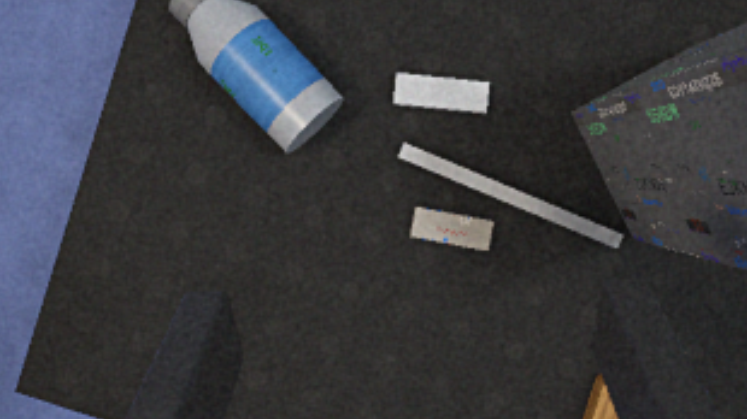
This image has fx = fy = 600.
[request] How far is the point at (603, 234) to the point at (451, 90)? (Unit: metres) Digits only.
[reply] 0.134
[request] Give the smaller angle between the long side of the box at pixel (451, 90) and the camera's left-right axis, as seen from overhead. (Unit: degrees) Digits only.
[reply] 5
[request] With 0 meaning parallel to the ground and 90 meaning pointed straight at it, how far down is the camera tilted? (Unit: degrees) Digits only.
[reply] 86
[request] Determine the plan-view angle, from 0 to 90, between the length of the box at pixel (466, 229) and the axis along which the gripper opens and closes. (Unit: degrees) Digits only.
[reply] 12
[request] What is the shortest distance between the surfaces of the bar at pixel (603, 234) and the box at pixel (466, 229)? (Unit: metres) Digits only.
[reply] 0.014
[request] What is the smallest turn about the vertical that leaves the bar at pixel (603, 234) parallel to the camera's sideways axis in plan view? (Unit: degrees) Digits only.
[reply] 22
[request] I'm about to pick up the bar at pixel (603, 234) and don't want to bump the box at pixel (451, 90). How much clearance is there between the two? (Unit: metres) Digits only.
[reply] 0.023
